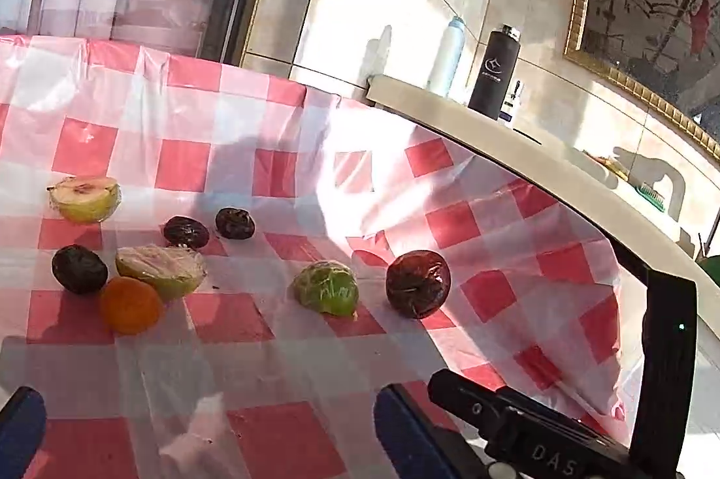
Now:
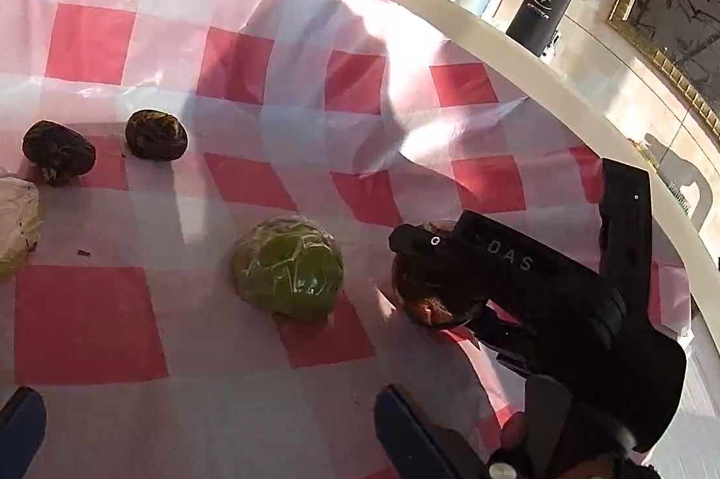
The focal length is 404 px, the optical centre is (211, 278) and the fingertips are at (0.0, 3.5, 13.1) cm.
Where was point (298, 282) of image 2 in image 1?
[334, 291]
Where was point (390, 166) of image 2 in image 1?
[385, 226]
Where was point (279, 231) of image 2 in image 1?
[318, 267]
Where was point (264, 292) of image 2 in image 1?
[315, 301]
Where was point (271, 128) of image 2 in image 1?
[302, 212]
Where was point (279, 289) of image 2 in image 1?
[324, 298]
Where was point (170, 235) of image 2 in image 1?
[257, 278]
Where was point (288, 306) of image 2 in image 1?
[330, 307]
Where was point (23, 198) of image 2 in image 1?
[190, 254]
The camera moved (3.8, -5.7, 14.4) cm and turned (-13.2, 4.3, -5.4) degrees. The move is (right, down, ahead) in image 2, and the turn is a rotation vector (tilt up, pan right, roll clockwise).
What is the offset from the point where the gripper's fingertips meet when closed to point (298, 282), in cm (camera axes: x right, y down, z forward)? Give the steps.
Same point in image 1: (334, 291)
Lens distortion: small
Corrected for the turn = (334, 291) rotated by (13.2, -4.3, 5.4) degrees = (306, 208)
Parallax in y = 208 − 282 = -74 px
Pixels from centre = 208 − 278 = -70 px
Depth = (focal length × move down − pixels from centre × move ahead) / parallax = (404 × (-5.7) − (-70) × 14.4) / (-74) = (-2302.8 − (-1008)) / (-74) = -1294.8 / (-74) = 17.5 cm
Right of the camera = (x − centre x) × depth / focal length = (298 − 211) × 17.5 / 404 = 3.8 cm
Down from the camera = (y − centre y) × depth / focal length = (282 − 278) × 17.5 / 404 = 0.2 cm
From the fingertips = (right, down, depth) − fingertips = (3.8, 0.2, 17.5) − (0.0, 3.5, 13.1) = (3.8, -3.3, 4.4) cm
Between the fingers? no
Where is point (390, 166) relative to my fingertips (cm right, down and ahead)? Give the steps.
Same point in image 1: (385, 226)
Lens distortion: significant, but it mostly cancels in the depth
Corrected for the turn = (385, 226) rotated by (13.2, -4.3, 5.4) degrees = (367, 146)
Parallax in x = 367 − 390 = -23 px
Pixels from centre = 367 − 211 = 156 px
Depth = (focal length × move right − pixels from centre × move ahead) / parallax = (404 × 3.8 − 156 × 14.4) / (-23) = (1535.2 − 2246.4) / (-23) = -711.2 / (-23) = 30.9 cm
Right of the camera ≈ 15.2 cm
Down from the camera ≈ -9.5 cm
From the fingertips = (right, down, depth) − fingertips = (15.2, -9.5, 30.9) − (0.0, 3.5, 13.1) = (15.2, -13.0, 17.8) cm
Between the fingers? no
